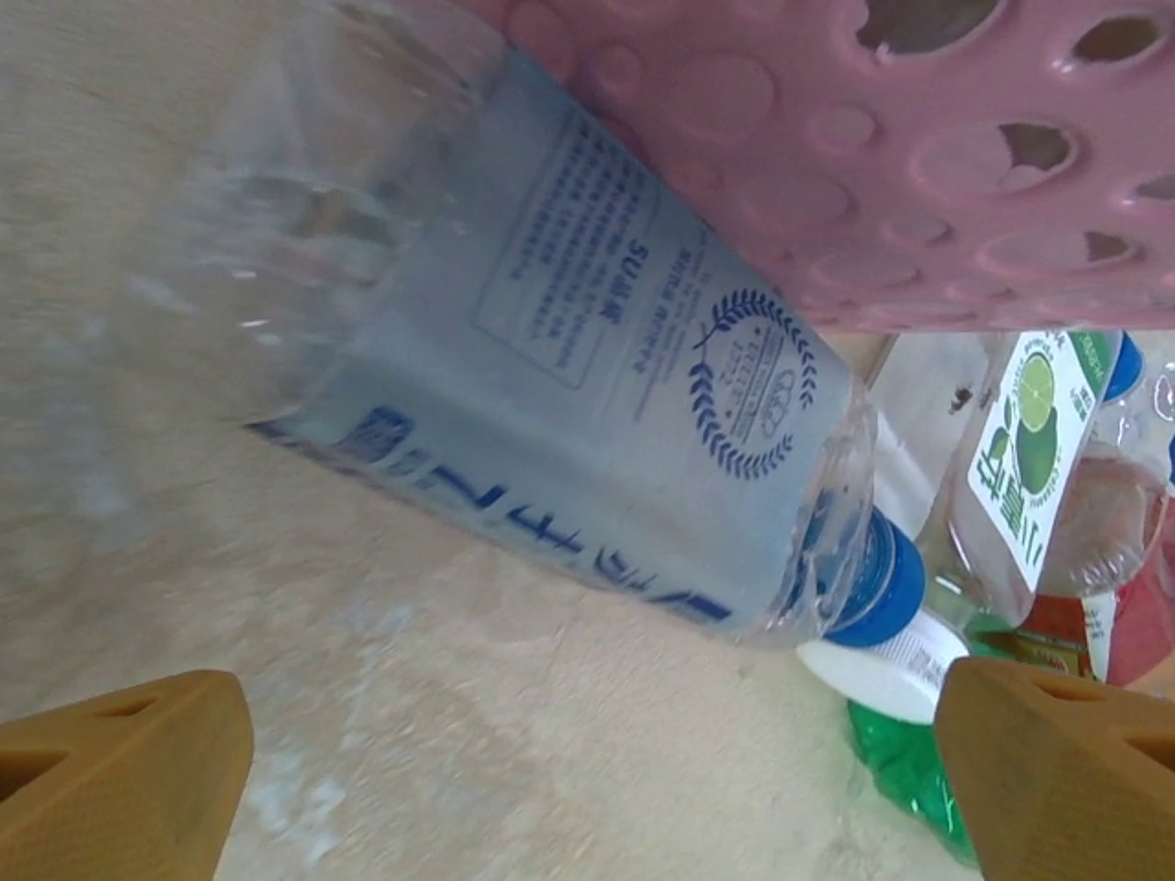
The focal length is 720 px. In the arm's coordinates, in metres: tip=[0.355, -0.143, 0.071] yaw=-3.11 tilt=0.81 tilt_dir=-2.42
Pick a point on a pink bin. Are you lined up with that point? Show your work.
Pink bin: at (882, 147)
Where the gripper would land, going straight down: (410, 621)
Error right in the picture ≈ 0.018 m
Error up in the picture ≈ 0.068 m
Picture right, in the arm's axes = (cos(yaw), sin(yaw)) = (cos(-3.11), sin(-3.11)) = (-1.000, -0.032)
Picture up, in the arm's axes = (-sin(yaw), cos(yaw)) = (0.032, -1.000)
Move = error right × picture right + error up × picture up = 0.018 × (-1.000, -0.032) + 0.068 × (0.032, -1.000) = (-0.016, -0.069) m
New position = tip + move = (0.355, -0.143) + (-0.016, -0.069) = (0.339, -0.212) m
Distance to move = √((-0.016)² + (-0.069)²) = 0.071 m
Lined up (within 0.02 m)? 0.071 ≥ 0.02, so no
